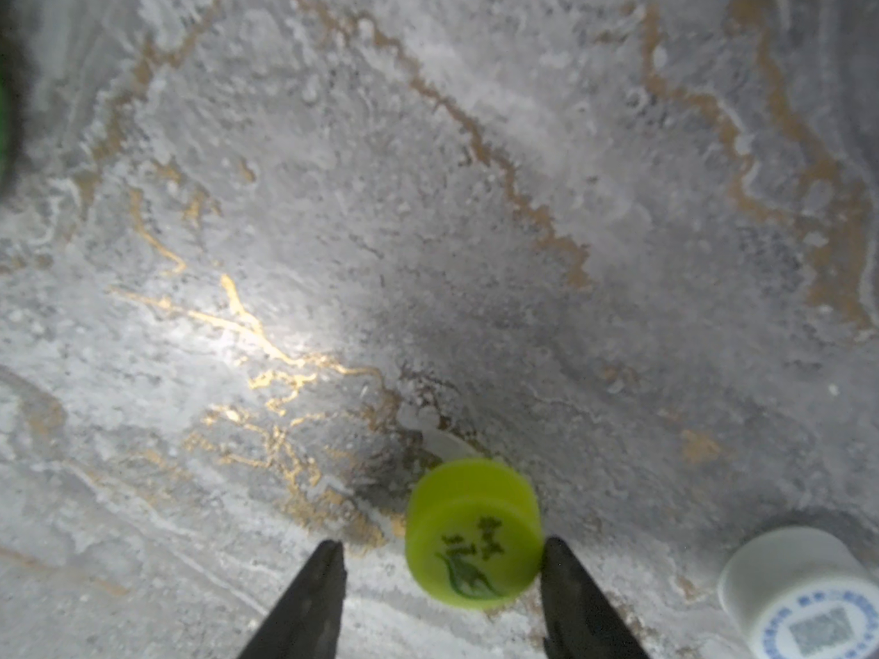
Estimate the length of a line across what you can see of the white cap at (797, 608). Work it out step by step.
Actual size ~ 2.8 cm
Edges: (750, 647), (856, 560)
Size in pixels = sqrt((856 - 750)**2 + (647 - 560)**2) = 137 px
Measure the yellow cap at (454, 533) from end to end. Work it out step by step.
Actual size ~ 2.8 cm
Edges: (406, 533), (542, 533)
Size in pixels = 542 - 406 = 136 px
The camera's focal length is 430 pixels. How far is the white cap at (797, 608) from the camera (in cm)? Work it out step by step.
Distance from the camera = focal length * actual size / size in pixels = 430 * 2.8 / 137 = 8.8 cm
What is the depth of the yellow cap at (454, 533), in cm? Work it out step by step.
Distance from the camera = focal length * actual size / size in pixels = 430 * 2.8 / 136 = 8.9 cm
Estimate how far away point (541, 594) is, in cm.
9.7
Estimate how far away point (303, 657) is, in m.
0.063
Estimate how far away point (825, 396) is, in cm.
8.8
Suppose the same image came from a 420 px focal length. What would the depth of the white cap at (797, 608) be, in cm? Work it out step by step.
Distance from the camera = focal length * actual size / size in pixels = 420 * 2.8 / 137 = 8.6 cm
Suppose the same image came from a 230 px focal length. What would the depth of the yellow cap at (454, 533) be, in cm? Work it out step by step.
Distance from the camera = focal length * actual size / size in pixels = 230 * 2.8 / 136 = 4.7 cm
